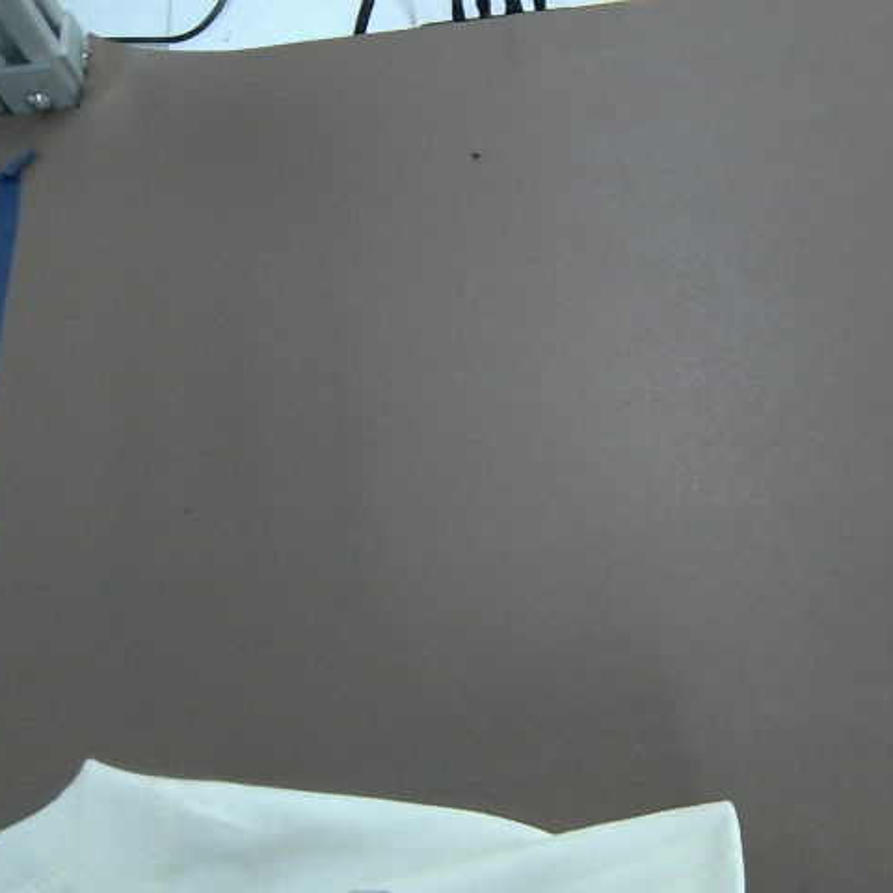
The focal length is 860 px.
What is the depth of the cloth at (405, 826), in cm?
24.2
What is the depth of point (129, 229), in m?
0.333
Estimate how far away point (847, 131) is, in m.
0.352
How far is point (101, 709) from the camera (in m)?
0.256
